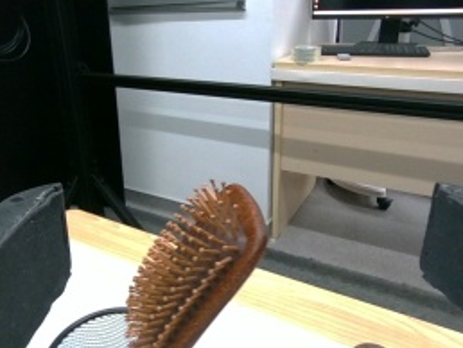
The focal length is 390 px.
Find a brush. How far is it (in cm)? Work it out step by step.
Position in the image: (201, 257)
Opposite edges: (129, 347), (251, 196)
Apparent span = √((251 − 129)² + (347 − 196)²) = 194 px
Physical span ≈ 12.1 cm
Depth = focal length × physical span ÷ apparent span = 390 × 12.1 ÷ 194 = 24.3 cm
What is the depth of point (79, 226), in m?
0.650
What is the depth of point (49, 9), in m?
1.355
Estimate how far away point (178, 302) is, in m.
0.230
